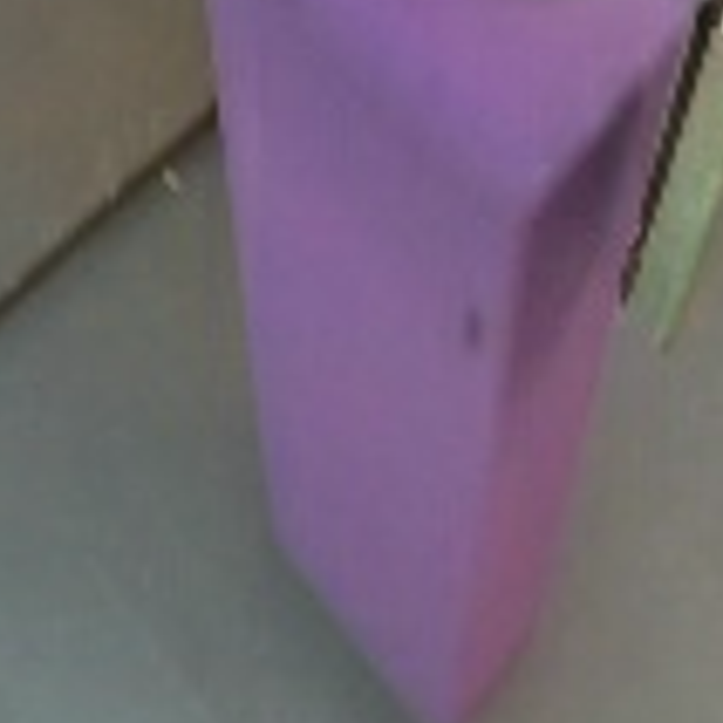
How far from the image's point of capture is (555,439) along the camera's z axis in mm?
181

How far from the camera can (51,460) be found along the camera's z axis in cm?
27.5

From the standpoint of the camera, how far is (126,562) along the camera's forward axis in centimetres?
26.4

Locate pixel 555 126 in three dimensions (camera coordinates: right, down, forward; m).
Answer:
(0.023, -0.021, 0.124)

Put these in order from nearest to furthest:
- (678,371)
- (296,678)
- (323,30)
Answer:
(323,30), (296,678), (678,371)

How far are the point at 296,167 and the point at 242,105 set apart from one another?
0.46 inches

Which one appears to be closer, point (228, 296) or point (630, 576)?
point (630, 576)

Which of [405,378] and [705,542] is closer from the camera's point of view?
[405,378]

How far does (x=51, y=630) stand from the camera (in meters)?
0.257

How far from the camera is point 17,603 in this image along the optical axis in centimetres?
26.0

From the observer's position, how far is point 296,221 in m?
0.165

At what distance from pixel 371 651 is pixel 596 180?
13.6 cm

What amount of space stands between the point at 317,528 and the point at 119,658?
57mm

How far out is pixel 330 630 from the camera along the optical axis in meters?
0.257

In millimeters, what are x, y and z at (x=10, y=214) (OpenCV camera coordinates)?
(-94, -30, 284)

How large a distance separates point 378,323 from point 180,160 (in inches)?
6.61

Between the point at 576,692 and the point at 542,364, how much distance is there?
0.116m

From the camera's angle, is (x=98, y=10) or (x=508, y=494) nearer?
(x=508, y=494)

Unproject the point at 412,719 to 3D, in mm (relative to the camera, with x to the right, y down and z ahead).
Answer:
(12, 60, 249)

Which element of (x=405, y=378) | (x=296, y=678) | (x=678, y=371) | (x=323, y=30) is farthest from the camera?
(x=678, y=371)

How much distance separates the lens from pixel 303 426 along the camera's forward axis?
20.7 cm

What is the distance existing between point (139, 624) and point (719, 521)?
142 mm

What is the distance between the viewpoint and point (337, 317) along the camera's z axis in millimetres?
171
